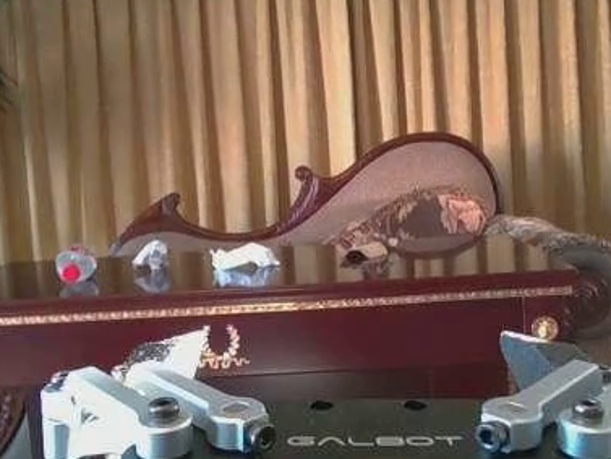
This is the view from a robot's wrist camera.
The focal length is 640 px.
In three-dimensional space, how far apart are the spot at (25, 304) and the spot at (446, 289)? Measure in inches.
about 27.8 inches
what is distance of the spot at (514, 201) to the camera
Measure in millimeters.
about 3175 millimeters
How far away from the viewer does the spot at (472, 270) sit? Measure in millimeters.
about 1069 millimeters
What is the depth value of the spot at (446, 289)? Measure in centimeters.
about 104.5 centimeters
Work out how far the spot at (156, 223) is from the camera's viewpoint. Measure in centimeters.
about 267.7 centimeters
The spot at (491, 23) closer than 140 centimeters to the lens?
no
